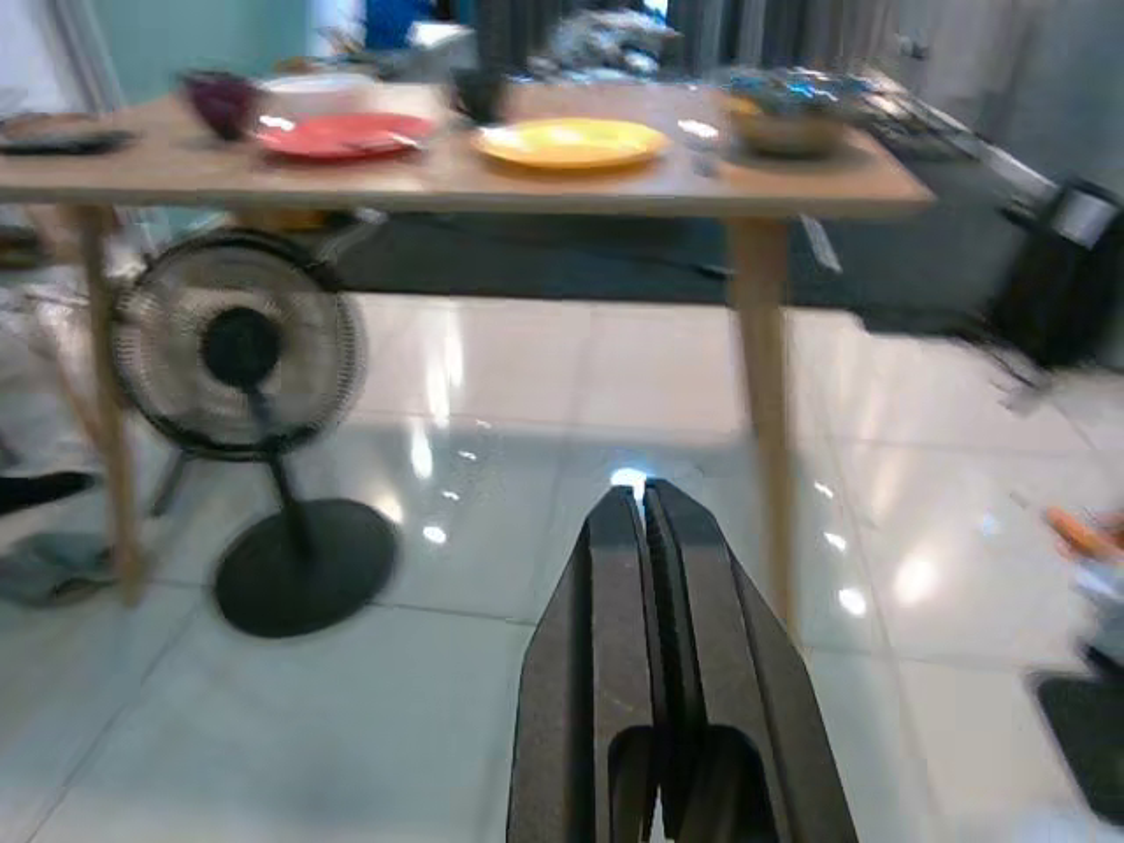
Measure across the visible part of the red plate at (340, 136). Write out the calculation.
True span ≈ 21.2 cm
Opposite edges: (261, 142), (431, 131)
Apparent span = √((431 − 261)² + (142 − 131)²) = 170 px
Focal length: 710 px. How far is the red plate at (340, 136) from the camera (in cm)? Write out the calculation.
Depth = focal length × true span ÷ apparent span = 710 × 21.2 ÷ 170 = 88.5 cm
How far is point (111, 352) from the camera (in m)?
1.01
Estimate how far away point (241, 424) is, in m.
1.02
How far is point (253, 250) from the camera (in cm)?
96.1
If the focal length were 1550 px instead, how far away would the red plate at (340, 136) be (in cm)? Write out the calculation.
Depth = focal length × true span ÷ apparent span = 1550 × 21.2 ÷ 170 = 193.3 cm
